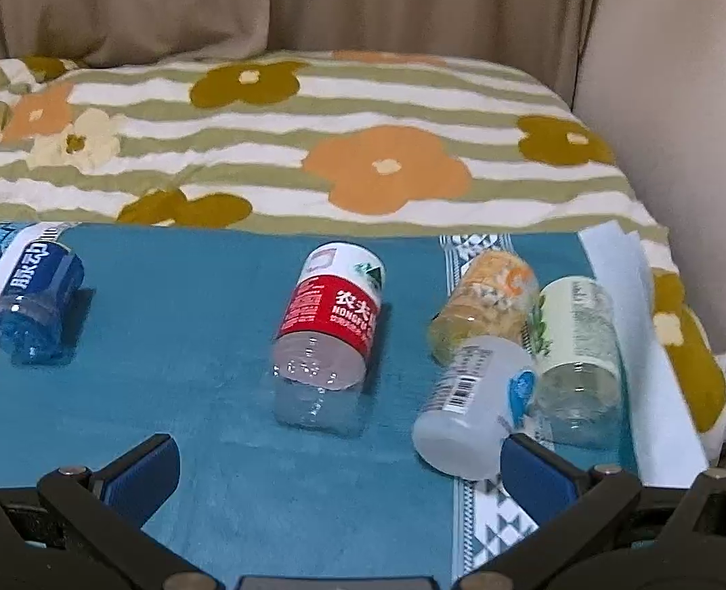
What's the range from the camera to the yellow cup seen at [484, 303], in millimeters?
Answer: 330
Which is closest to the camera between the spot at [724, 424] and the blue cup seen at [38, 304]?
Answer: blue cup seen at [38, 304]
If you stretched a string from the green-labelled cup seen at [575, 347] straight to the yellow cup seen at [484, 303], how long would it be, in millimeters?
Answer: 68
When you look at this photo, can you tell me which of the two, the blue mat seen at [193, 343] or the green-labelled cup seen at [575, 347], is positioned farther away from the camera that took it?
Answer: blue mat
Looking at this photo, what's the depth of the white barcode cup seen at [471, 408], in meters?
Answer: 0.271
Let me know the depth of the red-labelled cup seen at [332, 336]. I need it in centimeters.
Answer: 30.4
